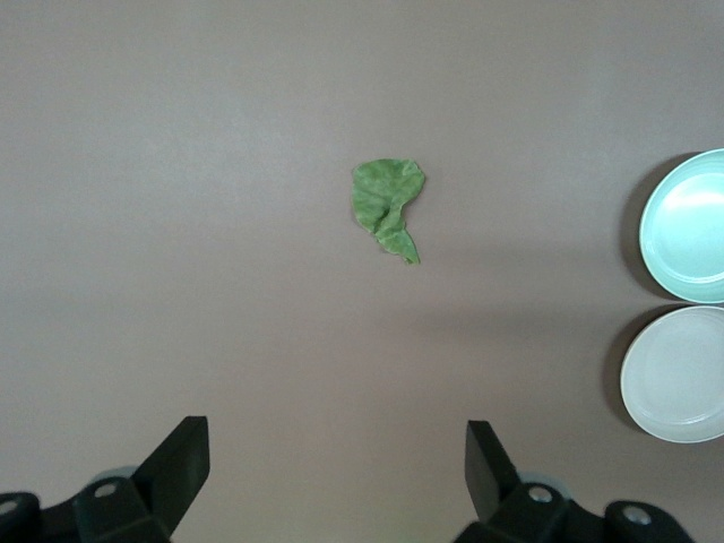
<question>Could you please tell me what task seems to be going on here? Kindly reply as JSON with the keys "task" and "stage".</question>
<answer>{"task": "probably picking up the green leaf, perhaps to place it on a dish", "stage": "not yet grasped"}</answer>
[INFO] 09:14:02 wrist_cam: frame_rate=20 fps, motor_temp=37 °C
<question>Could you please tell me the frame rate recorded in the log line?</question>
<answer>20 fps</answer>
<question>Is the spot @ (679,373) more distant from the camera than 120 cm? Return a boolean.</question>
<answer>false</answer>
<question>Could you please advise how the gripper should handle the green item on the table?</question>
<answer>Close the fingers gently around it, as a leaf is thin and easily torn or crushed.</answer>
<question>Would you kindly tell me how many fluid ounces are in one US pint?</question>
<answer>There are 16 US fluid ounces in one US liquid pint.</answer>
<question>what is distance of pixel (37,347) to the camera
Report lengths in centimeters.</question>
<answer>63.1 cm</answer>
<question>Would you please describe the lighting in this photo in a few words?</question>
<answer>Soft and slightly dim, with gentle shadows</answer>
